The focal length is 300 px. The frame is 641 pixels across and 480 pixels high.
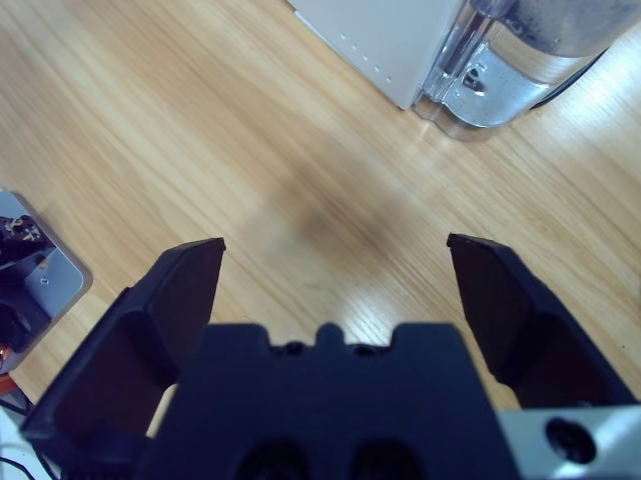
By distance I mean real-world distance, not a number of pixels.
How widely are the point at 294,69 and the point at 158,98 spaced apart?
0.372ft

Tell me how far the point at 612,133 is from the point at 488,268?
0.831 feet

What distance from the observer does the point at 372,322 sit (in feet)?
0.76

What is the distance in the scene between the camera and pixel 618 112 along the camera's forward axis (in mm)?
238

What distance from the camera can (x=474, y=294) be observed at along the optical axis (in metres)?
0.10

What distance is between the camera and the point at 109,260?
0.23 meters

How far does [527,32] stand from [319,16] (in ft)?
0.51

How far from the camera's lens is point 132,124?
0.24 meters

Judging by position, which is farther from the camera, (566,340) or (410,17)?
(410,17)

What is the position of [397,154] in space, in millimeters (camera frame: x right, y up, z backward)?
(54, 80, -237)

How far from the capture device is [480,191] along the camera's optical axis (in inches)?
9.27

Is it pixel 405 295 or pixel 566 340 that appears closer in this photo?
pixel 566 340

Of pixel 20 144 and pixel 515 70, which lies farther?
pixel 20 144

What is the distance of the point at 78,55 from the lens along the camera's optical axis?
24.3 centimetres

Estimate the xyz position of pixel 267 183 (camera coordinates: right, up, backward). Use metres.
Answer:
(-0.048, 0.056, -0.237)

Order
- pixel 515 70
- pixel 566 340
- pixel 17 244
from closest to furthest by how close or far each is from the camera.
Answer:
pixel 566 340, pixel 515 70, pixel 17 244

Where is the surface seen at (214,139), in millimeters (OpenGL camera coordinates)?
(-92, 92, -239)

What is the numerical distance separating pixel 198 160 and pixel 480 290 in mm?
225

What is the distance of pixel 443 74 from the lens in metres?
0.19

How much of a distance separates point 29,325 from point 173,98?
211 mm

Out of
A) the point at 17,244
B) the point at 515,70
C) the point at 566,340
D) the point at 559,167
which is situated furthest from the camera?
the point at 559,167

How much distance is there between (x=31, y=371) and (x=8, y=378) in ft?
0.08

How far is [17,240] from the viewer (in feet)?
0.67
